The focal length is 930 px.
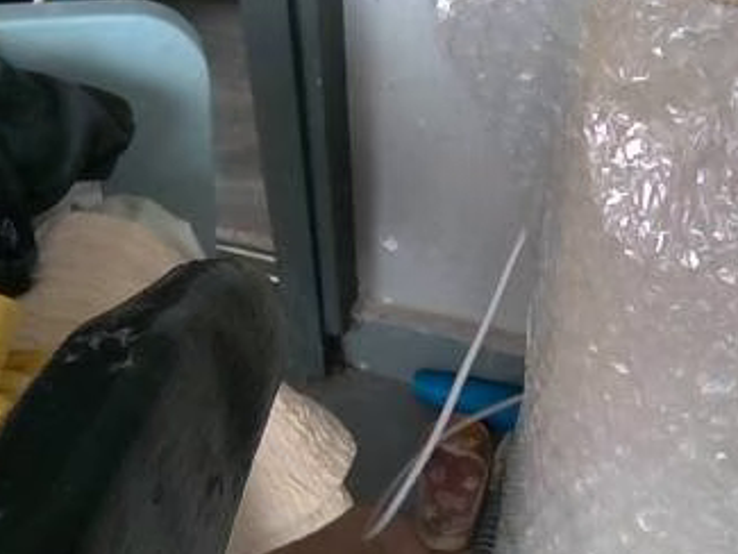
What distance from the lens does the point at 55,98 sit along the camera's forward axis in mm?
401

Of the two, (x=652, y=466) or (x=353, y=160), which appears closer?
(x=652, y=466)

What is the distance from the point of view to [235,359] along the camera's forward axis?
0.09m

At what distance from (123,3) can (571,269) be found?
1.025ft

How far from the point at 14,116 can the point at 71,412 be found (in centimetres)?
34.7

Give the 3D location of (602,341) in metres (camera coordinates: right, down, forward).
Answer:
(0.067, 0.019, 0.256)

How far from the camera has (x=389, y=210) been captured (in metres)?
0.99

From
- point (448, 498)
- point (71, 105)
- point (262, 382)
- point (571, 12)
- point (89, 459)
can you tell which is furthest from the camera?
point (448, 498)

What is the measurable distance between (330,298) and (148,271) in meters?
0.64

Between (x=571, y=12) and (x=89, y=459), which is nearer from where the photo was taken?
(x=89, y=459)

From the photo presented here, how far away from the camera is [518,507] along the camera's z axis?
33.9 centimetres

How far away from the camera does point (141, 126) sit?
1.598 ft

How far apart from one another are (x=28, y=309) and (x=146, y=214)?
0.08m

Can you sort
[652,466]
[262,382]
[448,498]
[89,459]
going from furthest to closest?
[448,498]
[652,466]
[262,382]
[89,459]

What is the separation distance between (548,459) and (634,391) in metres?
0.06

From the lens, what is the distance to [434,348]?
3.301ft

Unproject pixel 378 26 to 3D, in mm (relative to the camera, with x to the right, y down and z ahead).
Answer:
(10, -238, 875)

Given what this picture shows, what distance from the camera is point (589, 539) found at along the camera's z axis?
29.4 centimetres

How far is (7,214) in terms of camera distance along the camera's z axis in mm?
370

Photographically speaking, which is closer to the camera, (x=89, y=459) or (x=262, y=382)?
(x=89, y=459)

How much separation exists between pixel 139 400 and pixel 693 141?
167 mm

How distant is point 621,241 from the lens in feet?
0.77

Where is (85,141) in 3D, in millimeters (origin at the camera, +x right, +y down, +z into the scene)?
(-116, -56, 401)
